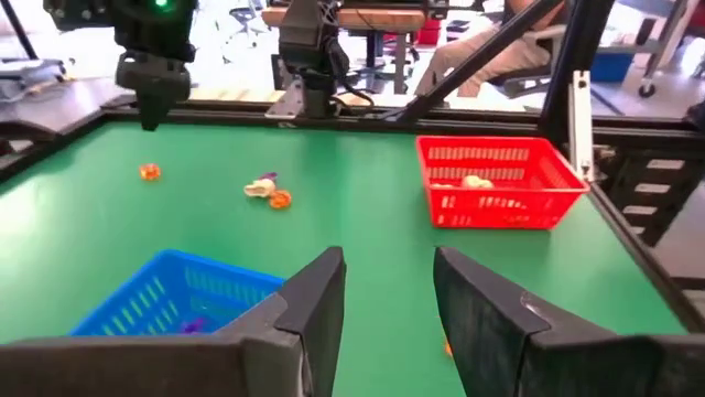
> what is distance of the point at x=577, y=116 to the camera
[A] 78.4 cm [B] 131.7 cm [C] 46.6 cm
[C] 46.6 cm
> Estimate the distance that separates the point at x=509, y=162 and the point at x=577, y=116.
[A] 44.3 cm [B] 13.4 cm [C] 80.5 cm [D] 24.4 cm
[B] 13.4 cm
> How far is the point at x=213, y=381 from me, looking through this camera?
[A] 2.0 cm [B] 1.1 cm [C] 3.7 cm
[C] 3.7 cm
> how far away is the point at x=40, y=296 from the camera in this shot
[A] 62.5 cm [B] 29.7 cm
[B] 29.7 cm
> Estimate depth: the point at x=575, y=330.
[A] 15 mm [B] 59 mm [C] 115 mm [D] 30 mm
[B] 59 mm
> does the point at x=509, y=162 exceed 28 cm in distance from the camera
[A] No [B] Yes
[B] Yes
